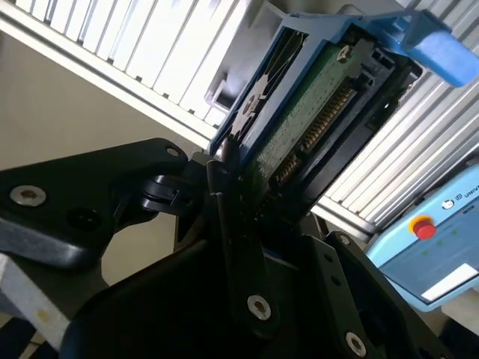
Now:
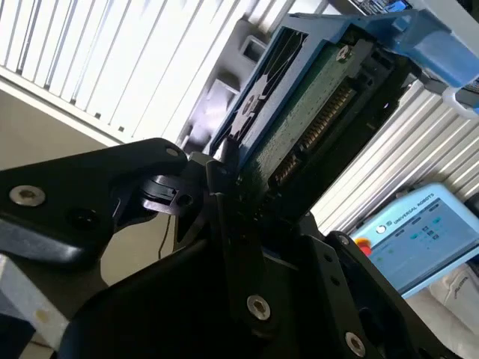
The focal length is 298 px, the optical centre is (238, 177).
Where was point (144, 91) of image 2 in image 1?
[168, 28]
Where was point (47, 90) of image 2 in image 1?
[48, 26]
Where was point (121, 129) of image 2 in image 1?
[139, 78]
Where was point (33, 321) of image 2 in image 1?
on the gripper
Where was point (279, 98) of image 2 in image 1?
moved
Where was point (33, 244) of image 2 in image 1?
on the gripper
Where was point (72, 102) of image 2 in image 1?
[80, 43]
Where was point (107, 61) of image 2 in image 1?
out of view
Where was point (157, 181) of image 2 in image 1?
moved
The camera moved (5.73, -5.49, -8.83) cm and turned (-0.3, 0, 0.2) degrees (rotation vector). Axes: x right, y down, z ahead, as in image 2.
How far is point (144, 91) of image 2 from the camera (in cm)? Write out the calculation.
Match in image 1: (168, 28)
Lens distortion: small
With the camera's turn undone = (168, 28) rotated by (0.3, 0, -0.2) degrees = (167, 26)
Shift in y = 26 - 91 = -65 px
Pixels from centre = 26 - 177 = -151 px
Depth = (focal length · move down - pixels from centre · move ahead) / shift = (298 · (-5.49) - (-151) · (-8.83)) / (-65) = (-1636.02 - 1333.33) / (-65) = -2969.35 / (-65) = 45.7 cm
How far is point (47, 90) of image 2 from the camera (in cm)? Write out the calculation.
Match in image 1: (48, 26)
Lens distortion: small
With the camera's turn undone = (48, 26) rotated by (0.3, 0, -0.2) degrees = (47, 25)
Shift in y = 25 - 90 = -65 px
Pixels from centre = 25 - 177 = -152 px
Depth = (focal length · move down - pixels from centre · move ahead) / shift = (298 · (-5.49) - (-152) · (-8.83)) / (-65) = (-1636.02 - 1342.16) / (-65) = -2978.18 / (-65) = 45.8 cm
